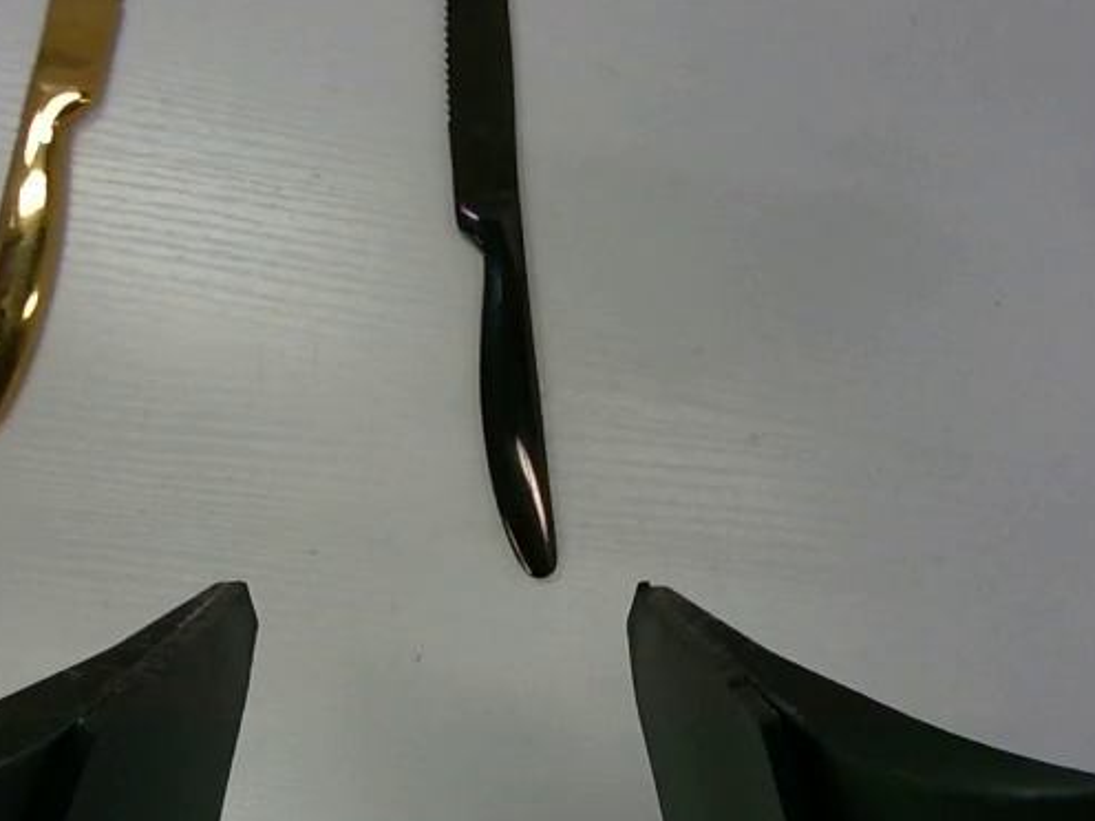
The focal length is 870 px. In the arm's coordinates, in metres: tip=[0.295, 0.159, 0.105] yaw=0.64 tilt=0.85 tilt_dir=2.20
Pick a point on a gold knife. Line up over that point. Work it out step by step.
Gold knife: pixel (25, 243)
Going straight down, the gripper lands at: (439, 552)
Offset right in the image ≈ -0.119 m
Offset up in the image ≈ 0.090 m
Image right, in the arm's axes = (cos(yaw), sin(yaw)) = (cos(0.64), sin(0.64)) = (0.802, 0.597)
Image up, in the arm's axes = (-sin(yaw), cos(yaw)) = (-0.597, 0.802)
Move = offset right × image right + offset up × image up = -0.119 × (0.802, 0.597) + 0.090 × (-0.597, 0.802) = (-0.149, 0.001) m
Goal = tip + move = (0.295, 0.159) + (-0.149, 0.001) = (0.146, 0.160) m
Length of the move = √((-0.149)² + 0.001²) = 0.149 m
Lined up before moving (within 0.02 m)? 0.149 ≥ 0.02, so no
